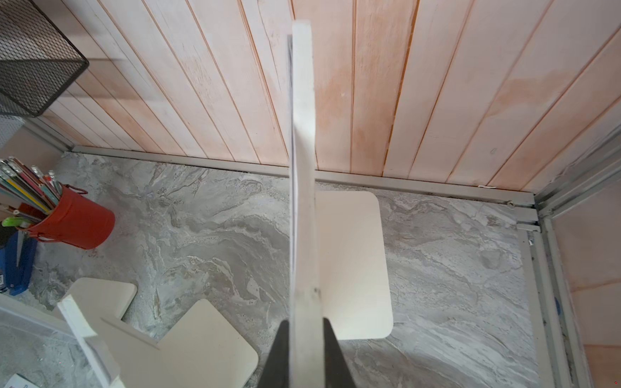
Q1. does the spot at pixel (237, 78) exceed 0.7 m in distance from the camera
A) No
B) Yes
A1. A

Q2. I want the one farther from the camera, the spot at pixel (198, 359) or the spot at pixel (186, 153).
A) the spot at pixel (186, 153)
B) the spot at pixel (198, 359)
A2. A

Q3. How far into the scene is the spot at pixel (190, 345), counting from the camera?
A) 0.39 m
B) 0.74 m
C) 0.20 m
D) 0.10 m
A3. A

Q4. which one is more distant the spot at pixel (167, 353) or the spot at pixel (336, 325)
A) the spot at pixel (167, 353)
B) the spot at pixel (336, 325)
A4. A

